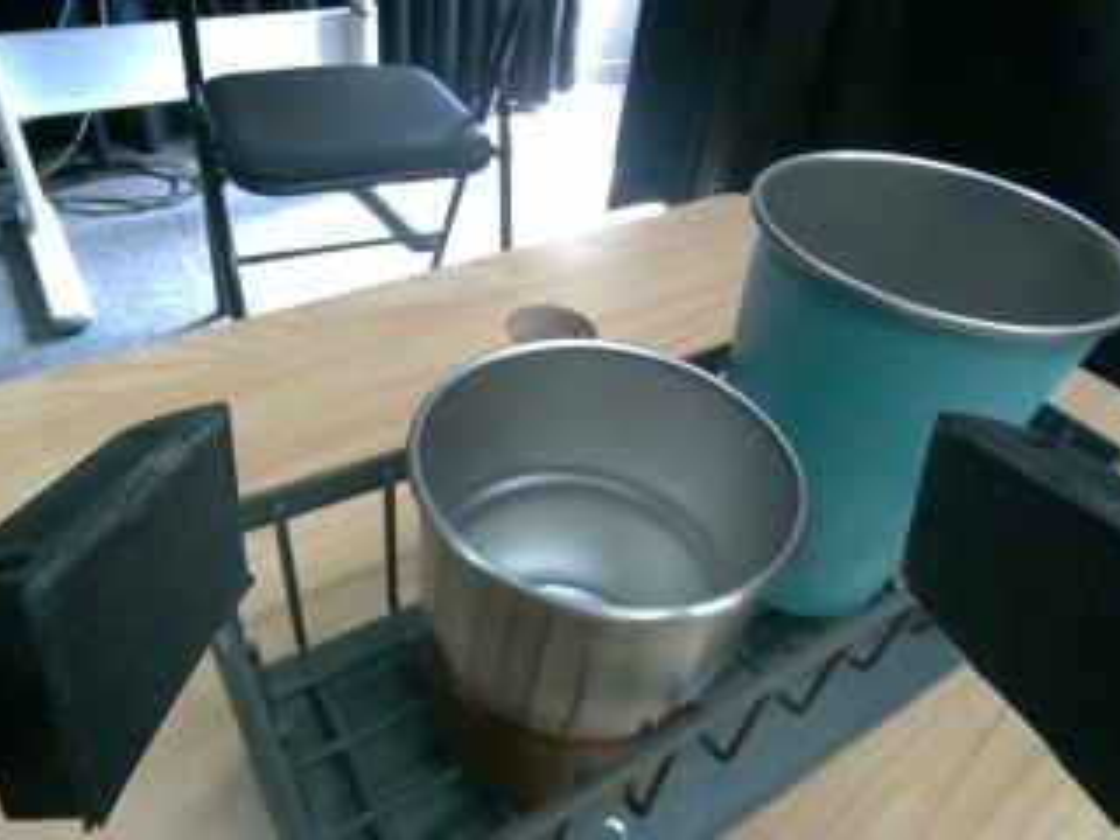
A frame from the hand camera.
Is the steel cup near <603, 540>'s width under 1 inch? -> Nope.
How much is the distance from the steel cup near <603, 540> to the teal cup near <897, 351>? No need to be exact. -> Roughly 3 inches.
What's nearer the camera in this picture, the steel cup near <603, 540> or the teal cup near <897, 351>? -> The teal cup.
